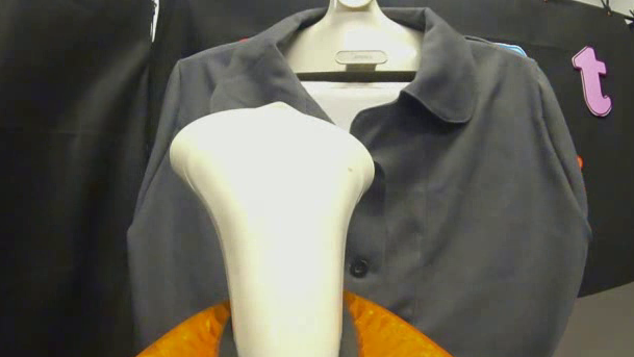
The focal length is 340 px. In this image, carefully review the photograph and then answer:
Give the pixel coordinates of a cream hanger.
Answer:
[354,40]

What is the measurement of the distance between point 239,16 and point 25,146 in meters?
0.954

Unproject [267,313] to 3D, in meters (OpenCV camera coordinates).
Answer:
(-0.016, 0.052, 0.104)

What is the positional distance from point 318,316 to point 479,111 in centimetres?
27.3

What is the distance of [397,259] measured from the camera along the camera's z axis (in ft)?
0.930

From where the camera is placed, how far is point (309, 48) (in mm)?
346

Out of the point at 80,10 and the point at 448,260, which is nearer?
the point at 448,260

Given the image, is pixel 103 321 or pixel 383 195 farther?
pixel 103 321

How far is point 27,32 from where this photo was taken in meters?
0.533

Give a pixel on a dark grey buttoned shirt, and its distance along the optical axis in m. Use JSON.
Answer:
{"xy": [448, 204], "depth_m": 0.287}

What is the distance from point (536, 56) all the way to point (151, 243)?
131.9 cm

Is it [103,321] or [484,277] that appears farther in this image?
[103,321]

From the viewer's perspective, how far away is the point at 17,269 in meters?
0.499

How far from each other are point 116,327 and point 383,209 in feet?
3.109

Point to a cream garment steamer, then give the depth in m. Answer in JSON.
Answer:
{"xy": [281, 224], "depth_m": 0.119}

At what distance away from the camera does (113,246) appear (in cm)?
87.2

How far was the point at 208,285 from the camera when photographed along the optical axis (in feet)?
0.952

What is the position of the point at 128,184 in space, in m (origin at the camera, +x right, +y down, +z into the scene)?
(-0.614, 0.033, 0.999)

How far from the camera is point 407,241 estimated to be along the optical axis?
28.6 cm

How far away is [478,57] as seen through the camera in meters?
0.313
